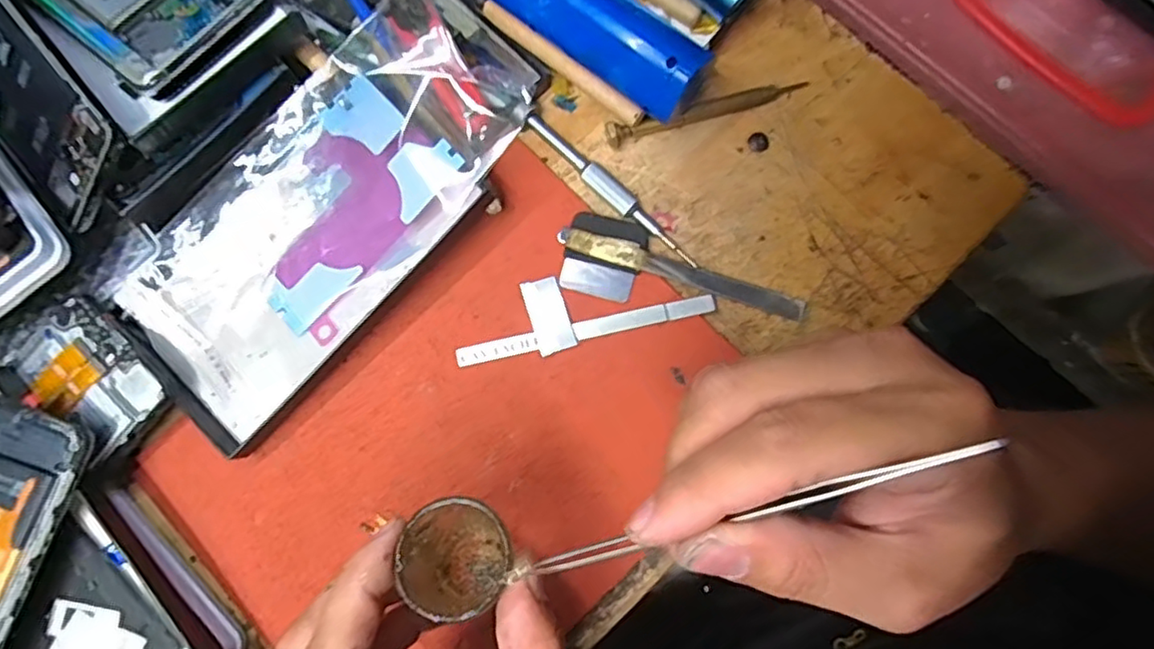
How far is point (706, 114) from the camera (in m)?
0.327
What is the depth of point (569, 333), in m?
0.311
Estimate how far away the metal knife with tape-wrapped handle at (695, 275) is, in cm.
31.6
